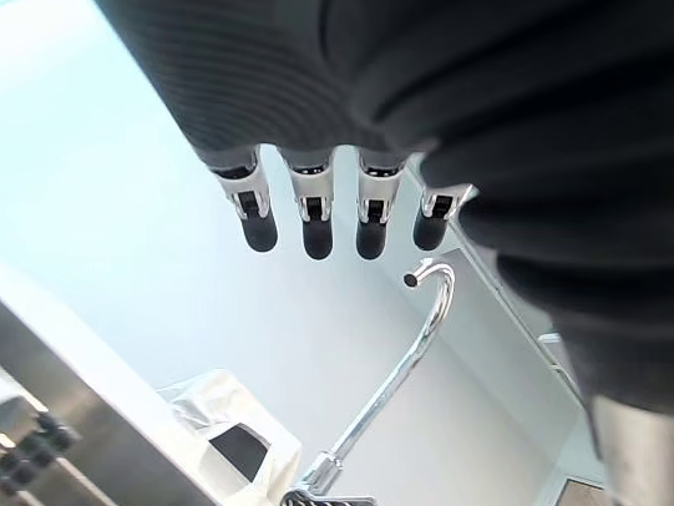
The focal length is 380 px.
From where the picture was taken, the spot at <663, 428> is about 0.083 m away.
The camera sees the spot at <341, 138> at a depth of 0.091 m.
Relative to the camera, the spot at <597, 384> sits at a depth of 0.091 m.
